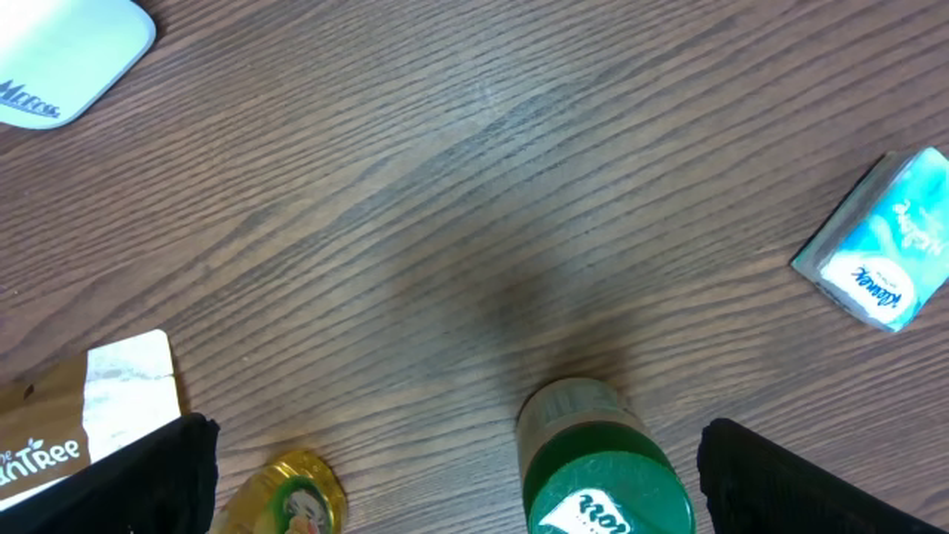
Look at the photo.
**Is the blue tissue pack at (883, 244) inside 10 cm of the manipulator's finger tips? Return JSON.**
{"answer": false}

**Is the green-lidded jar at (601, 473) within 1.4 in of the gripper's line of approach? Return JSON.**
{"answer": false}

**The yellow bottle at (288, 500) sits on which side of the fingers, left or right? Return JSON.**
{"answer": "left"}

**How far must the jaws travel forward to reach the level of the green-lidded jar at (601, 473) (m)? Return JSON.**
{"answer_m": 0.060}

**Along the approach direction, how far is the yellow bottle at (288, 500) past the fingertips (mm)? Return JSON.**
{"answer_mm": 94}

